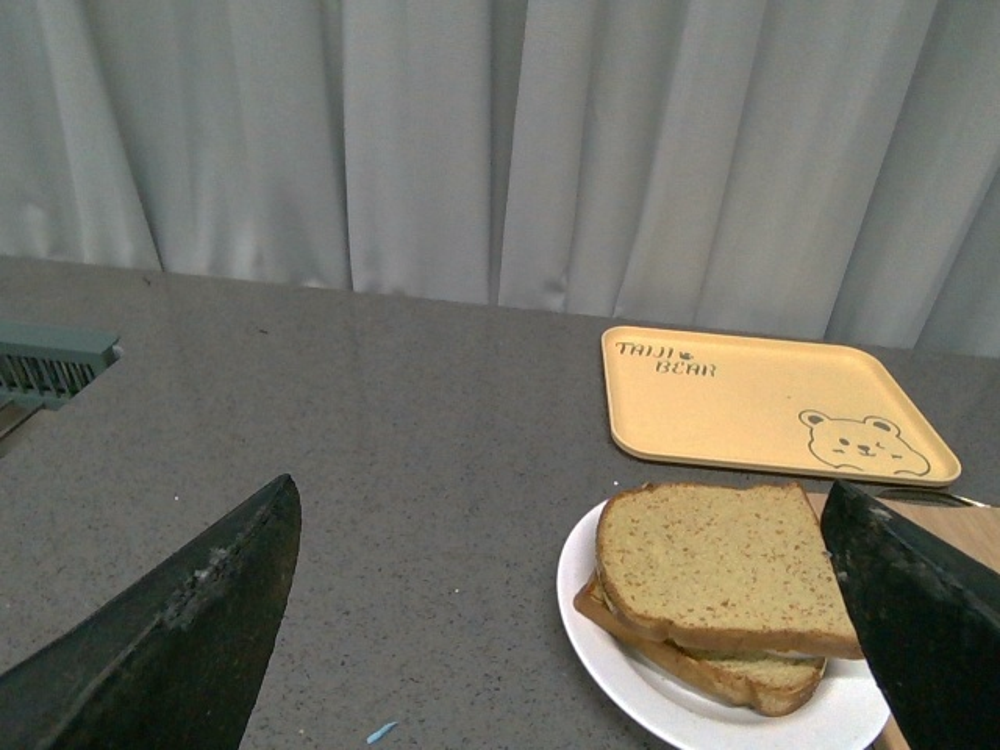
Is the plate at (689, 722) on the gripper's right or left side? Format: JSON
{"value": "right"}

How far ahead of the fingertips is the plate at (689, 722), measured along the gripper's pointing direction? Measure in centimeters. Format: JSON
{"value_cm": 11.0}

